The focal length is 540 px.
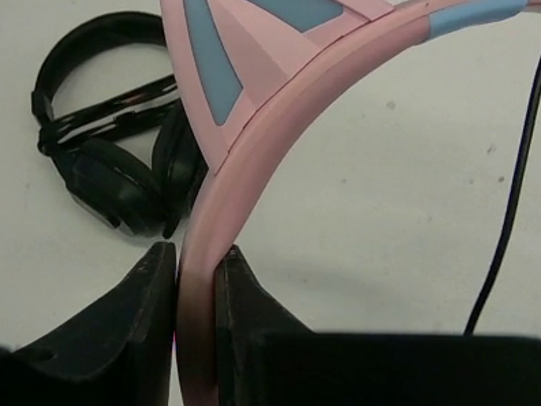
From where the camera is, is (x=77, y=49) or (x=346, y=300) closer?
(x=346, y=300)

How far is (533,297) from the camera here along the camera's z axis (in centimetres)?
42.8

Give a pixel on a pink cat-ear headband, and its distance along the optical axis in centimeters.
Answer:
[321,66], 11.7 centimeters

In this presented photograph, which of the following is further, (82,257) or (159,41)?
(159,41)

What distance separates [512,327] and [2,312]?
395 millimetres

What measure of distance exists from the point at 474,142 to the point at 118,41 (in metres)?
0.33

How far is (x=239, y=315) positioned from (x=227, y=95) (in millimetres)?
52

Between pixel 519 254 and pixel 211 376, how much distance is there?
37.5cm

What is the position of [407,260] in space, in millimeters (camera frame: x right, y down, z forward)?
(107, 45, 433)

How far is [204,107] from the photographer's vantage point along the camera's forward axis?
0.400ft

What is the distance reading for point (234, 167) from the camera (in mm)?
118

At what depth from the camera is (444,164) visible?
1.510ft

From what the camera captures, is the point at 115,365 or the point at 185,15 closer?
the point at 115,365

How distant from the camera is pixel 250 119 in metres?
0.12

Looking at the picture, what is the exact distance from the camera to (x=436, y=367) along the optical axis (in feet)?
0.11

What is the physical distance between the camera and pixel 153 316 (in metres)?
0.10

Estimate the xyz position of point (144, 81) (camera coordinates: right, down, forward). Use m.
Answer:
(-0.114, -0.109, 0.471)

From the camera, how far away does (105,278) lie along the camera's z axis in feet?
1.37
